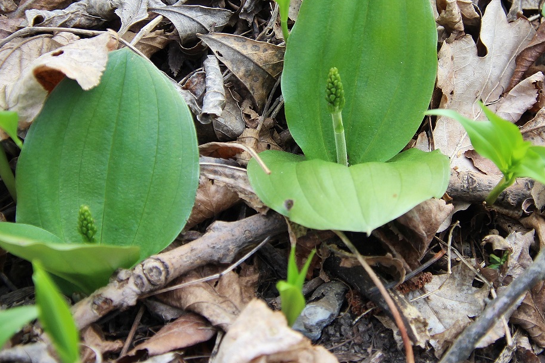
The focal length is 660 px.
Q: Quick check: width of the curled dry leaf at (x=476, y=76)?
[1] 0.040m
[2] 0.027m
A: [1]
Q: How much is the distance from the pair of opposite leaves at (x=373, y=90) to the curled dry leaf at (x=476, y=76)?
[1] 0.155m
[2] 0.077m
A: [2]
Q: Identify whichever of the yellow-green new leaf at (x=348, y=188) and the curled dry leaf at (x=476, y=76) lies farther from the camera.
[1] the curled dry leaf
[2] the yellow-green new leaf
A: [1]
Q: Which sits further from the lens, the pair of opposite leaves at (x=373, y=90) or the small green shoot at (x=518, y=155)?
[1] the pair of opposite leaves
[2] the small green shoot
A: [1]
